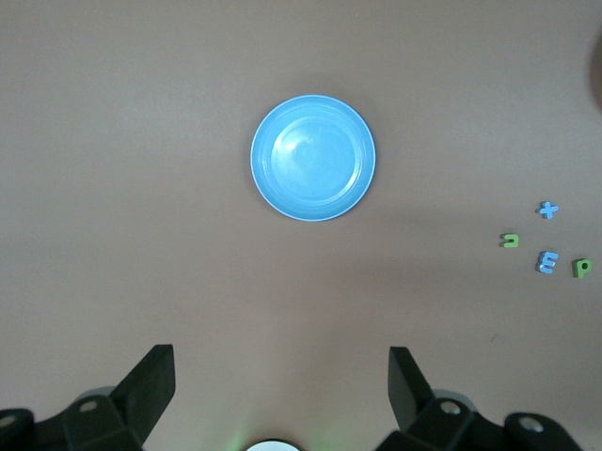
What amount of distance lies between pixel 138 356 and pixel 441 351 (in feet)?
1.839

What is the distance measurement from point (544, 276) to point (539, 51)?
0.374 metres

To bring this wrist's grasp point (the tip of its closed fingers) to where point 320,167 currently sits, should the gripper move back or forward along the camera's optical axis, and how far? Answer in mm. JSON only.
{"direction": "forward", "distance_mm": 438}

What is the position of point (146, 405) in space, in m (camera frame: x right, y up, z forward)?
(-0.055, -0.061, 0.125)

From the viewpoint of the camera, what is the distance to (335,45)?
22.58 inches

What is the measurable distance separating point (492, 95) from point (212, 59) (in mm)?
454

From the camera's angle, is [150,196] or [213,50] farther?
[150,196]

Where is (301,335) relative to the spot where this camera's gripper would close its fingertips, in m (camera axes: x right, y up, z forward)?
(0.006, -0.131, 0.499)

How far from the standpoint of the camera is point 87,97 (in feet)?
1.948

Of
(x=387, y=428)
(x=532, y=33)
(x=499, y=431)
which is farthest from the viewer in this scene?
(x=387, y=428)

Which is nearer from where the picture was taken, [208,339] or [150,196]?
[150,196]

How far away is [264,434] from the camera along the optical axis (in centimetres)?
70.1

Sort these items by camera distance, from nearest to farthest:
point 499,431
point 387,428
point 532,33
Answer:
point 499,431 → point 532,33 → point 387,428

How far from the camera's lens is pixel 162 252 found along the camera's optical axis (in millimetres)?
639

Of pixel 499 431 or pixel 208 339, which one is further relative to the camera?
pixel 208 339

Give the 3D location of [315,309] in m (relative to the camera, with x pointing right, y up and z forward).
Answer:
(0.021, -0.143, 0.654)

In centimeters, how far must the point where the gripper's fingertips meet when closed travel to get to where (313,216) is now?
44.7

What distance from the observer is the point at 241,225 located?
2.060 ft

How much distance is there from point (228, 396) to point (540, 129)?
72.2cm

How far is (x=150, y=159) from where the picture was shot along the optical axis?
2.002 feet

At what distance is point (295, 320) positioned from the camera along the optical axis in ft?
2.159

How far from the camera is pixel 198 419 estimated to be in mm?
698

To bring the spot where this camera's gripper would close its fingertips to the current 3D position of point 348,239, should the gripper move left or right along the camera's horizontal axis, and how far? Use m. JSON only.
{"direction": "right", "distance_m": 0.087}

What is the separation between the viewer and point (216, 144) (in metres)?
0.604

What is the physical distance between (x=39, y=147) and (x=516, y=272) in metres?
0.848

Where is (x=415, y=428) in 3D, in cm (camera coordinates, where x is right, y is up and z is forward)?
(2.9, -5.2, 9.4)

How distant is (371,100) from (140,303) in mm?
534
